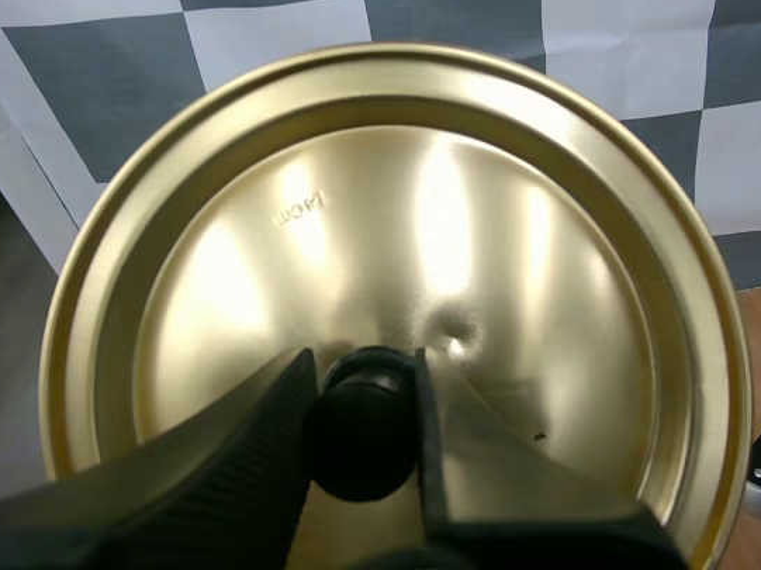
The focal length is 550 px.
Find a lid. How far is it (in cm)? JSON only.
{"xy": [404, 197], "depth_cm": 14.9}
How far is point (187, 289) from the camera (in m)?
0.15
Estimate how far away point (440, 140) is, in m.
0.15
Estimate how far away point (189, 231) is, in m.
0.15
